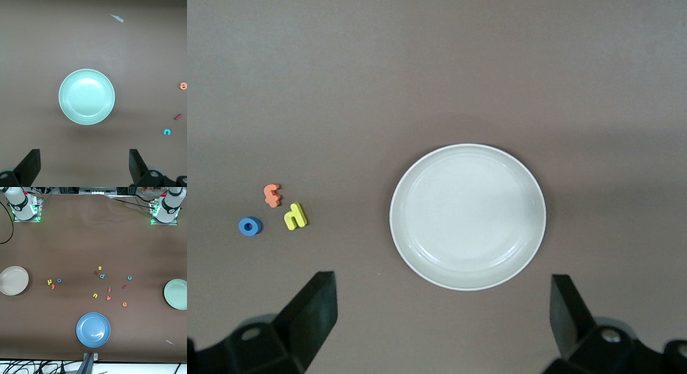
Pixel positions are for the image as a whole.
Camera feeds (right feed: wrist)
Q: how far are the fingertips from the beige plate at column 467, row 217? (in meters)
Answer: Approximately 0.319 m
